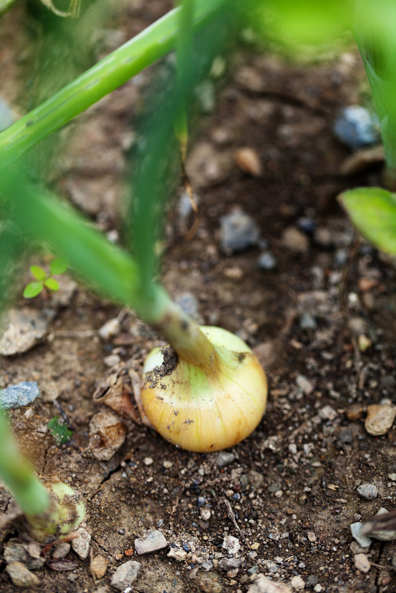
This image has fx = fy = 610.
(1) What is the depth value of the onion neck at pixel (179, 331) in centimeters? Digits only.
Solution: 29.5
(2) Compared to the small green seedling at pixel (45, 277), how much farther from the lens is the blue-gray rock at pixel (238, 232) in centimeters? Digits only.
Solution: 5.8
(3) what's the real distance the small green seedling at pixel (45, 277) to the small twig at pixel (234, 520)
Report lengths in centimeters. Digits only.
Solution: 18.2
